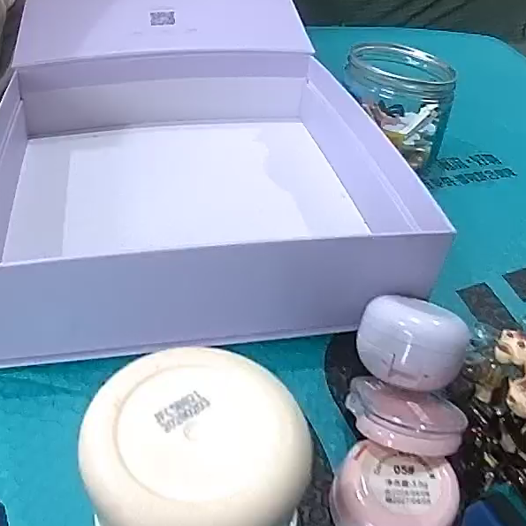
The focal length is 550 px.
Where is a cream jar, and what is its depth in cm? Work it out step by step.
Pixel: (192, 445)
Opposite edges: (92, 507), (311, 450)
Span in the image = √((311 - 92)² + (507 - 450)²) = 226 px
Actual span ≈ 4.9 cm
Distance = focal length · actual span / span in the image = 550 · 4.9 / 226 = 11.9 cm
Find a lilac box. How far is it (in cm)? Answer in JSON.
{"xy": [177, 178], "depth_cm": 33.7}
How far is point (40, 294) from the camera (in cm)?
20.7
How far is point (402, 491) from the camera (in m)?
0.189
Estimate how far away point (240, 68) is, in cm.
36.6
